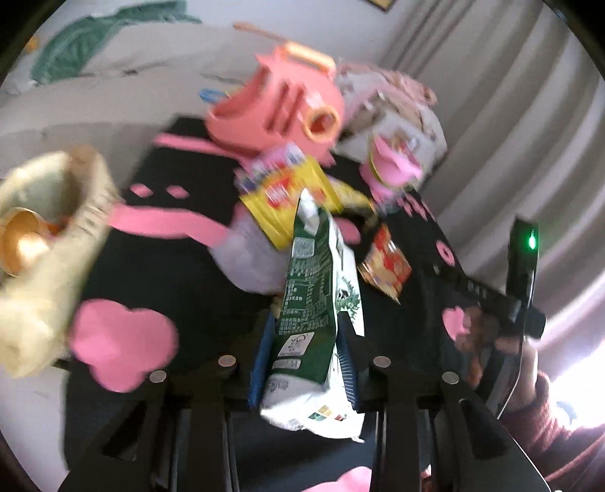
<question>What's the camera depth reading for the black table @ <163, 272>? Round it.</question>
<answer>0.17 metres.</answer>
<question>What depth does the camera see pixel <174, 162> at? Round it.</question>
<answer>0.26 metres.</answer>
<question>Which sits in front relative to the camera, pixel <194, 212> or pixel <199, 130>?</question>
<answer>Pixel <194, 212>.</answer>
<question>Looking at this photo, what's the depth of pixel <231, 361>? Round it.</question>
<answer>0.08 metres.</answer>
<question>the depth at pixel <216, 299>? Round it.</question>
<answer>0.18 metres.</answer>
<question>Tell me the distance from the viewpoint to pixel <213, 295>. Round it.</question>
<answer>0.18 metres.</answer>
